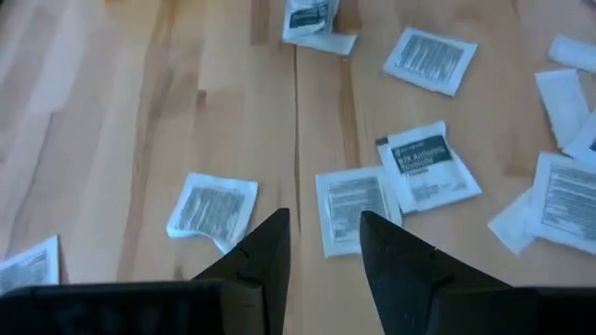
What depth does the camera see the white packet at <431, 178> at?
19.4 centimeters from the camera.
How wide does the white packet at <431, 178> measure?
My estimate is 4.7 centimeters.
